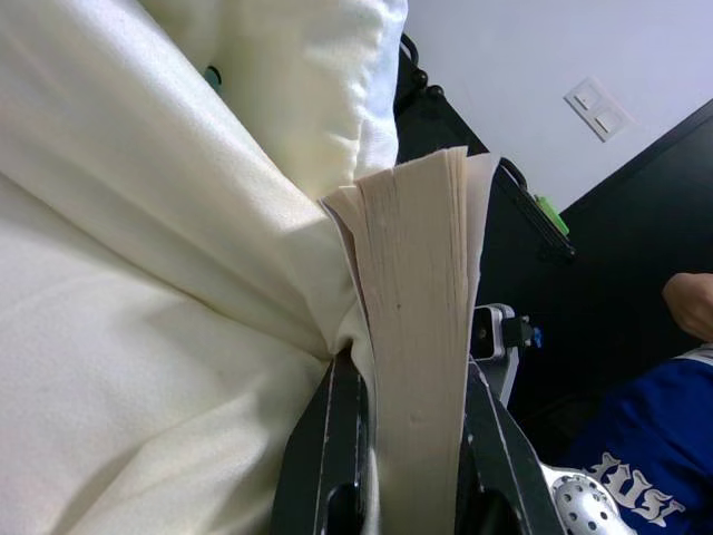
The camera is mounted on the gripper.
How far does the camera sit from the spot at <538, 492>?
0.07 meters

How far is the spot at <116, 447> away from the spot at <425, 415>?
0.05 meters

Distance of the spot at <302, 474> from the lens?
0.07 meters

